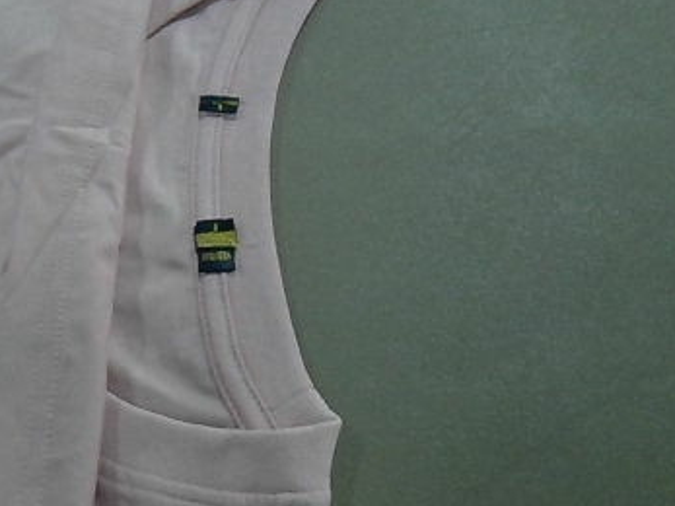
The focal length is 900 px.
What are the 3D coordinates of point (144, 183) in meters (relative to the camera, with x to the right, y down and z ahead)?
(-0.059, -0.021, 0.276)

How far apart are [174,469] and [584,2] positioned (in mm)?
197

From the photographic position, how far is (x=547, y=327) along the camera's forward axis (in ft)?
0.82

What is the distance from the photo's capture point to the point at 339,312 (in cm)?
25.4

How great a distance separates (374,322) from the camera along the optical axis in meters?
0.25

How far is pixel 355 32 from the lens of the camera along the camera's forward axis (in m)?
0.30

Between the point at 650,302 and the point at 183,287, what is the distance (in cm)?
12.9

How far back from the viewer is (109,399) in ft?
0.79

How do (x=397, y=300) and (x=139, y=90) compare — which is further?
(x=139, y=90)

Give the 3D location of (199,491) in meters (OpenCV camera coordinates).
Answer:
(-0.036, 0.062, 0.227)

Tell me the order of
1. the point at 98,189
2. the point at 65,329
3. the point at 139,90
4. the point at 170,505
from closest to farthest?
the point at 170,505 < the point at 65,329 < the point at 98,189 < the point at 139,90

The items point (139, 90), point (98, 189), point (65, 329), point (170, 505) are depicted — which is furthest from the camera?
point (139, 90)

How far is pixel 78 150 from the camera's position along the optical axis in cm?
27.5

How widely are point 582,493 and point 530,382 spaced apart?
0.103 ft

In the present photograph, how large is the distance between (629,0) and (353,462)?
175 millimetres

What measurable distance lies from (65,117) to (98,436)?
10.5cm

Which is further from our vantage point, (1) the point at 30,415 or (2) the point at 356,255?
(2) the point at 356,255

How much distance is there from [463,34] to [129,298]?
137mm

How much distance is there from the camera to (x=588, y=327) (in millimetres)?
252

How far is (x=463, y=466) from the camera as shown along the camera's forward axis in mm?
233

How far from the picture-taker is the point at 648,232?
266 millimetres

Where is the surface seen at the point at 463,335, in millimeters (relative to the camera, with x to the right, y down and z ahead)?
(34, 23, 251)
